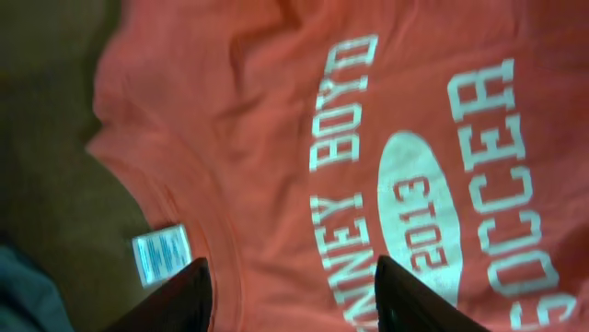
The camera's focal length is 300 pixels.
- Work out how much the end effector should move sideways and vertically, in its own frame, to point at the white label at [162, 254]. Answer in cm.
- 10.3 centimetres left, then 9.0 centimetres down
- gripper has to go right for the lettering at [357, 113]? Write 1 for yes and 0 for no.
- 1
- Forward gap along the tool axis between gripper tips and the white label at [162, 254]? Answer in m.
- about 0.106 metres
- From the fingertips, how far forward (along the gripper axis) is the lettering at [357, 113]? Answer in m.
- about 0.154 metres
